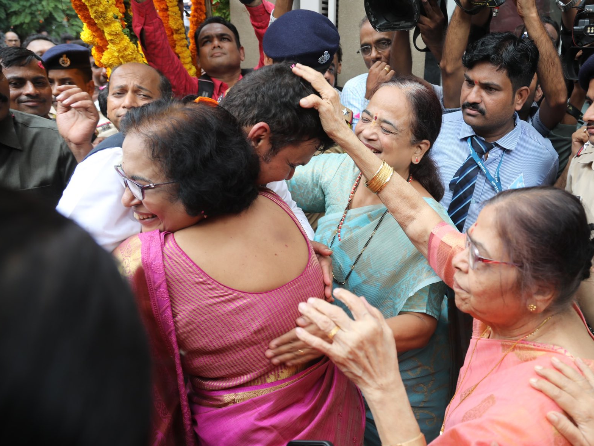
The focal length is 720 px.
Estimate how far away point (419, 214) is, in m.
1.674
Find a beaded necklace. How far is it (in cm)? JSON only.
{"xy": [341, 226], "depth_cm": 186.8}
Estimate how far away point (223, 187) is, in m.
1.381
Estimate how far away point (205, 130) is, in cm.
137.7
